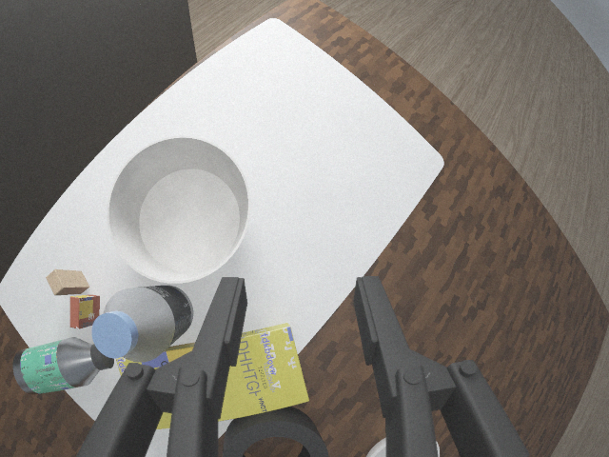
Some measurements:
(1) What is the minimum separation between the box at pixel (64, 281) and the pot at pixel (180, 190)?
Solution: ~77 mm.
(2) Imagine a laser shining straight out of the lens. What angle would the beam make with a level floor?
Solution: ~76 deg.
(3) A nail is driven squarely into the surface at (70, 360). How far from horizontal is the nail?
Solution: ~58 deg.
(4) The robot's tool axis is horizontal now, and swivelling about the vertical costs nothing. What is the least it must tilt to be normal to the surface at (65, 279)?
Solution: ~1 deg.
